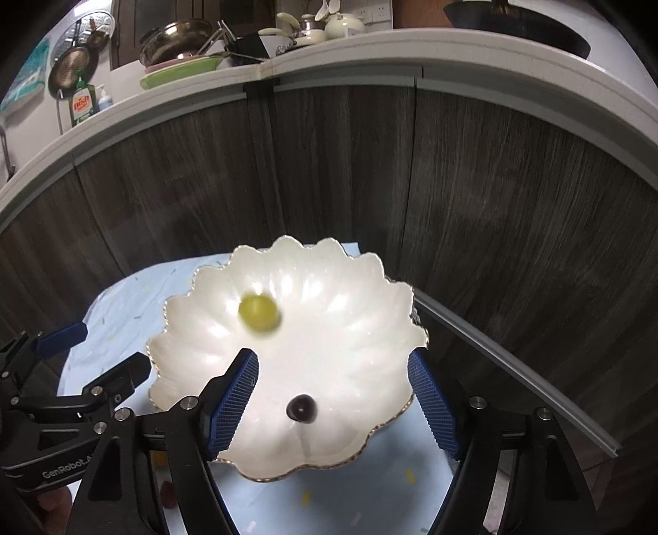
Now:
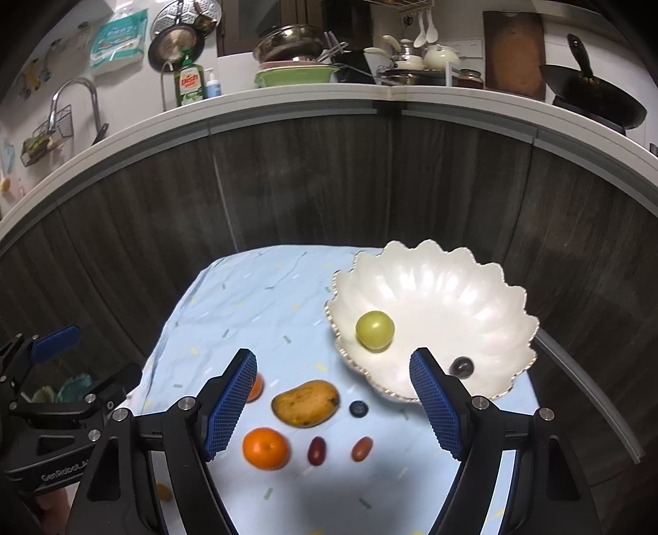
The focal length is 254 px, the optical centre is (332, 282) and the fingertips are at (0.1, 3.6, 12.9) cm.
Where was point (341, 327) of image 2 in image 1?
[171, 366]
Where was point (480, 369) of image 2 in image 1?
[346, 405]
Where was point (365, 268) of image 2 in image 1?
[210, 284]
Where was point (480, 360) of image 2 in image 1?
[349, 391]
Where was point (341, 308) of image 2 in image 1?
[176, 342]
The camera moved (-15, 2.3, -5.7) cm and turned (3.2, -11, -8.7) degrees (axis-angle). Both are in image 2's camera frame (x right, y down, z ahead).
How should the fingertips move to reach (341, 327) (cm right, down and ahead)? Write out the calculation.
In image 1: (171, 366)
Lens distortion: too large to triangulate
Depth ≈ 29.9 cm
Right of the camera = (x - centre x) * depth / focal length = (341 - 332) * 29.9 / 254 = 1.1 cm
Down from the camera = (y - centre y) * depth / focal length = (327 - 282) * 29.9 / 254 = 5.3 cm
From the fingertips = (right, down, depth) - fingertips = (1.1, 5.3, 29.9) - (0.1, 3.6, 12.9) = (1.0, 1.7, 17.0) cm
Between the fingers? no
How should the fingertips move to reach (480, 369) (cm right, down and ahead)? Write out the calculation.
In image 1: (346, 405)
Lens distortion: too large to triangulate
Depth ≈ 27.0 cm
Right of the camera ≈ 18.8 cm
Down from the camera ≈ 11.1 cm
From the fingertips = (right, down, depth) - fingertips = (18.8, 11.1, 27.0) - (0.1, 3.6, 12.9) = (18.7, 7.5, 14.1) cm
Between the fingers? no
